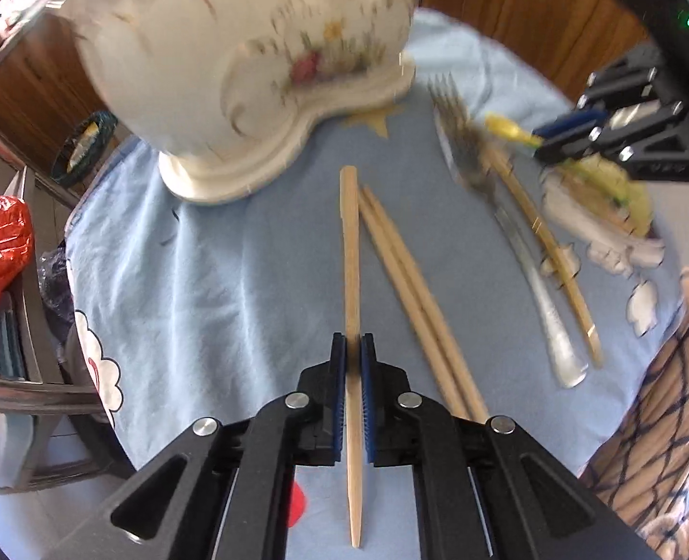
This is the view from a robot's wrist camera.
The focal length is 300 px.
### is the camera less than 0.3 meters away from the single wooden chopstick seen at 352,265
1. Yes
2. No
1.

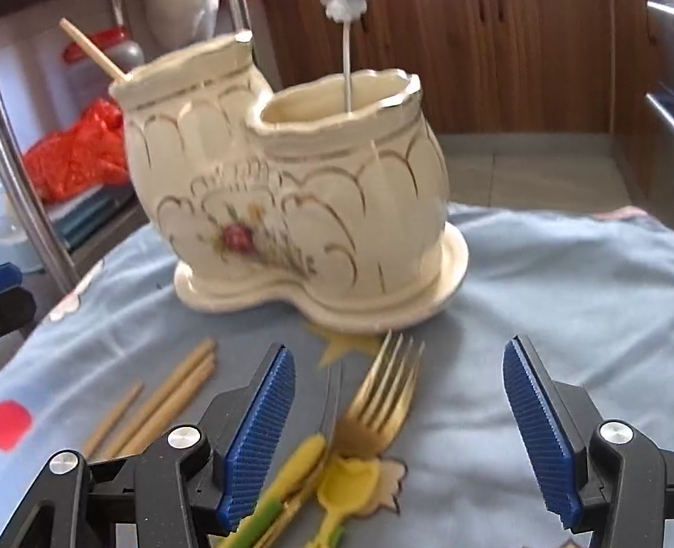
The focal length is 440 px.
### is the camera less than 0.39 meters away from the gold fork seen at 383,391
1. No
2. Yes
2.

